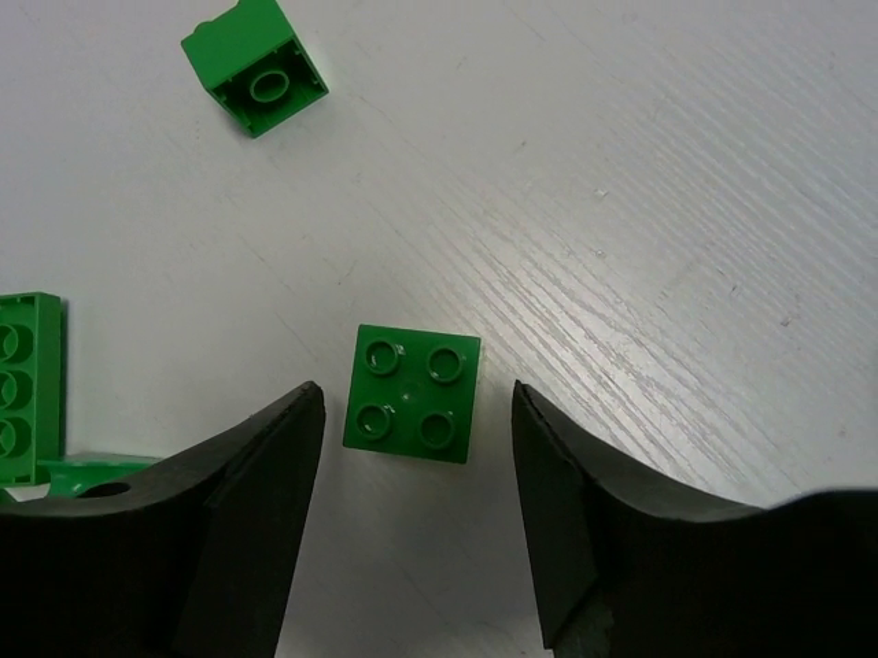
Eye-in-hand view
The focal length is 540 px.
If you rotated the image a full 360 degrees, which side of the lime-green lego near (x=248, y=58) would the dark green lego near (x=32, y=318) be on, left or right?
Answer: left
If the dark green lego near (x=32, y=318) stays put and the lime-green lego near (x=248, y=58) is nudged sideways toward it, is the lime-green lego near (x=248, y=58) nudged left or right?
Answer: left
